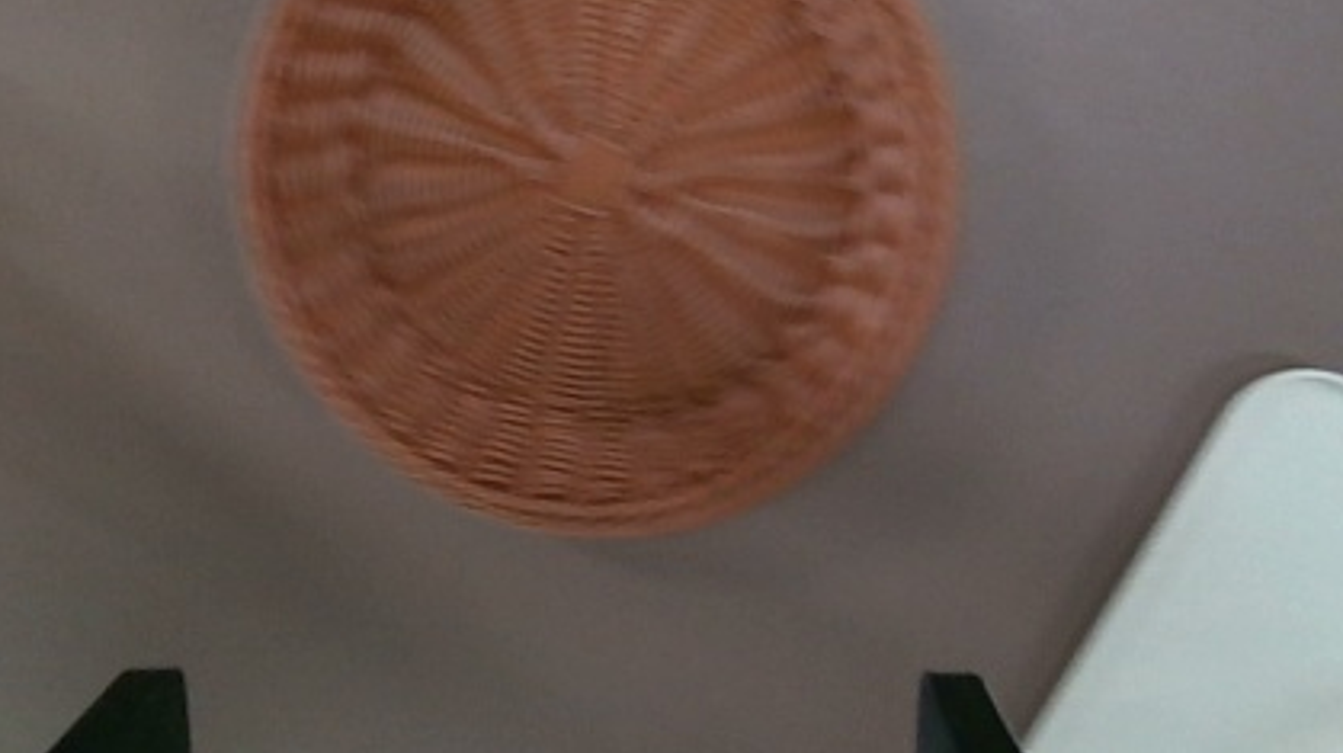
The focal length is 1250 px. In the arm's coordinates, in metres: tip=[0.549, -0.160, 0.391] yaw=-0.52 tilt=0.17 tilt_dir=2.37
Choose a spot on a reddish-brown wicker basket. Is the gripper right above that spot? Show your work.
Reddish-brown wicker basket: pixel (591, 168)
Where the gripper would land: (769, 302)
Gap right in the image: about -0.076 m
Gap up in the image: about 0.058 m
Image right, in the arm's axes = (cos(yaw), sin(yaw)) = (cos(-0.52), sin(-0.52)) = (0.868, -0.497)
Image up, in the arm's axes = (-sin(yaw), cos(yaw)) = (0.497, 0.868)
Move = gap right * image right + gap up * image up = -0.076 * (0.868, -0.497) + 0.058 * (0.497, 0.868) = (-0.037, 0.088) m
Goal = tip + move = (0.549, -0.160) + (-0.037, 0.088) = (0.512, -0.072) m
Length of the move = sqrt((-0.037)^2 + 0.088^2) = 0.095 m
Lined up (within 0.02 m)? 0.095 >= 0.02, so no
